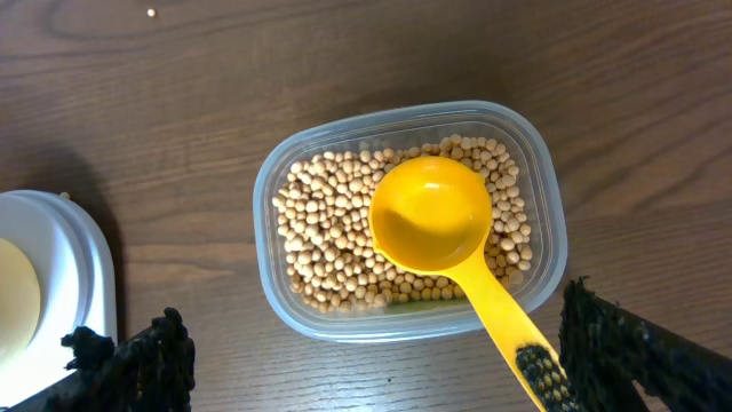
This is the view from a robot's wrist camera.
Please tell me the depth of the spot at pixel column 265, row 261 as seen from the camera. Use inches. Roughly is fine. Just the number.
8
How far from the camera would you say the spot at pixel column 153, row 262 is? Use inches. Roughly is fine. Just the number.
11
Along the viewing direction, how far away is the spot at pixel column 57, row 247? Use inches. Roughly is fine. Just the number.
10
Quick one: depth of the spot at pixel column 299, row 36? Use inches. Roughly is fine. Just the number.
12
